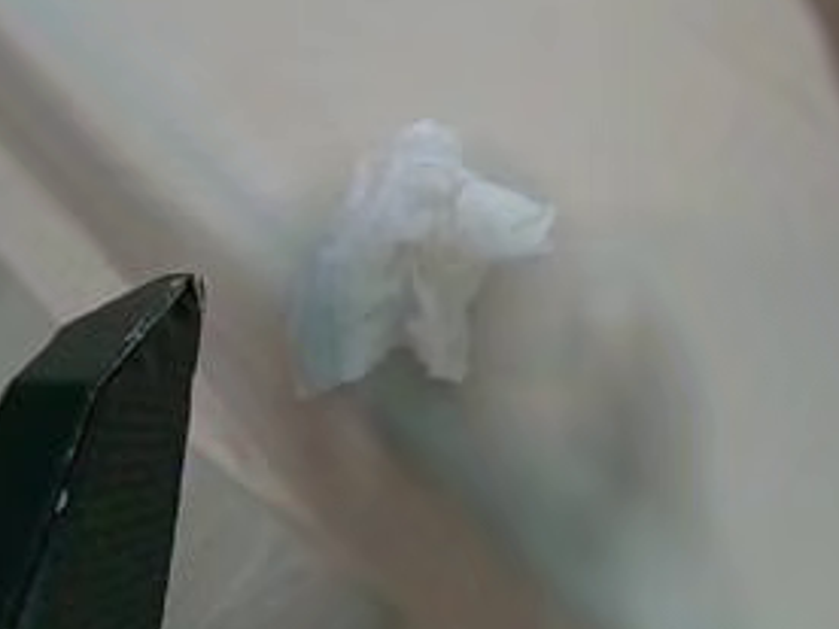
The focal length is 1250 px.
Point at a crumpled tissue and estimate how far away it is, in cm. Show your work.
Location: (411, 250)
Edges: (336, 387), (474, 172)
Span in pixels = sqrt((474 - 336)^2 + (387 - 172)^2) = 255 px
Physical span: about 6.5 cm
Distance from the camera = focal length * physical span / span in pixels = 1250 * 6.5 / 255 = 31.9 cm
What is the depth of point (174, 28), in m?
0.369
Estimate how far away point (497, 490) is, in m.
0.316
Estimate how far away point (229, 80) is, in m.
0.361
